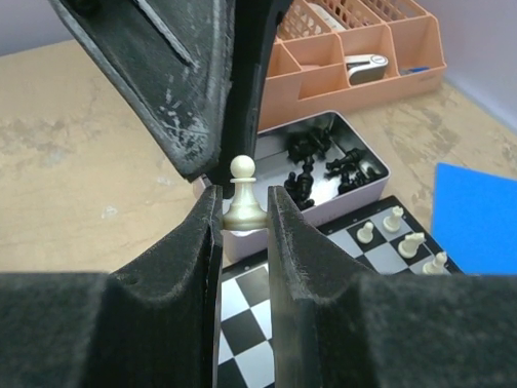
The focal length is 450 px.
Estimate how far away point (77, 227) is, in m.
0.461
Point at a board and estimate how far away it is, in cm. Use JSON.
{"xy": [246, 366], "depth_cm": 36.3}
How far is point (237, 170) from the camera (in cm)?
14.9
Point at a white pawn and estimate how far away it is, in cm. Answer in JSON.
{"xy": [246, 216], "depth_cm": 14.0}
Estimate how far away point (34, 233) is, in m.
0.453
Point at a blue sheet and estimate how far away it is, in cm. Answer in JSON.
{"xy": [512, 226], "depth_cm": 48.9}
